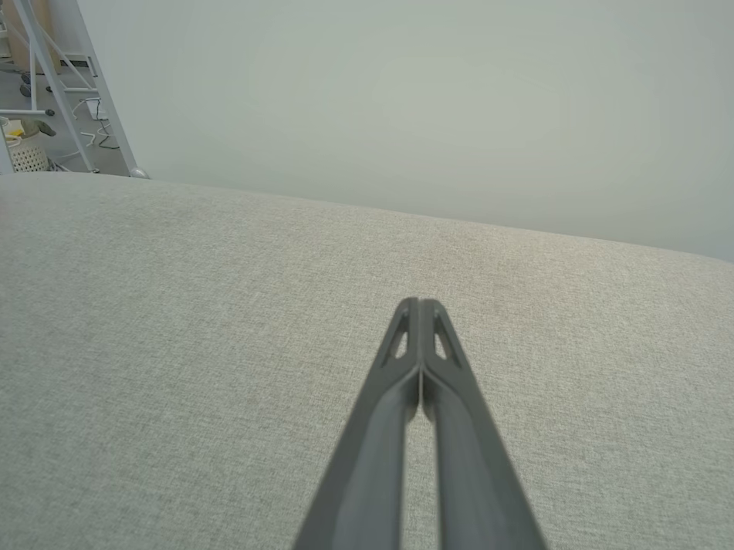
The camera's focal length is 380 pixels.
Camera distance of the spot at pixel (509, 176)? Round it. ~0.60 meters
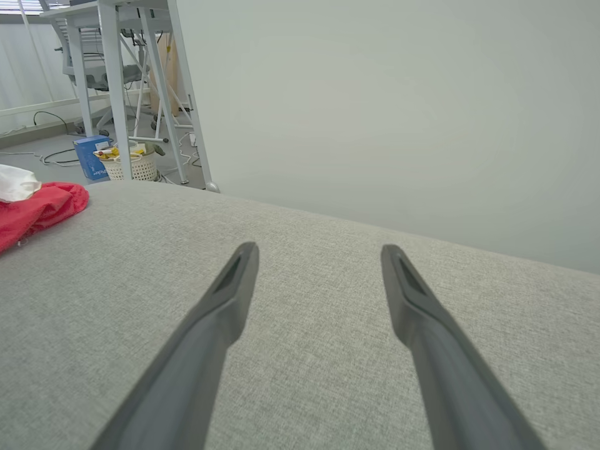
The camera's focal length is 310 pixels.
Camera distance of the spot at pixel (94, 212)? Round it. ~0.39 meters
